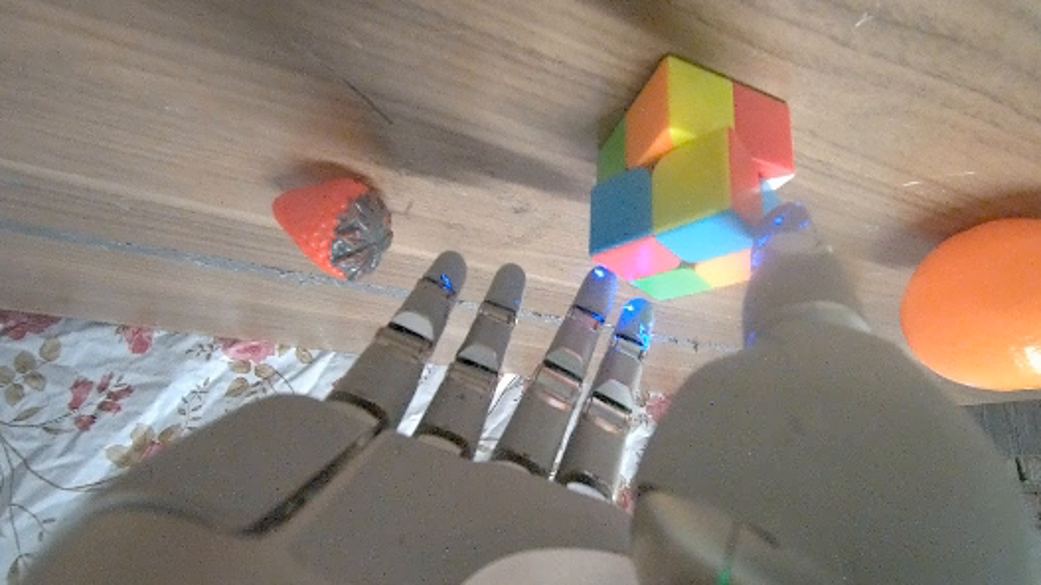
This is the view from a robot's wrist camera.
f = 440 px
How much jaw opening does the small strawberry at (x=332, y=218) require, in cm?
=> 4.1
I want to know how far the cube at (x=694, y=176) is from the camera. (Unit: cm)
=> 12.5
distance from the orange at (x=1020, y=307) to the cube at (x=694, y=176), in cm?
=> 15.9
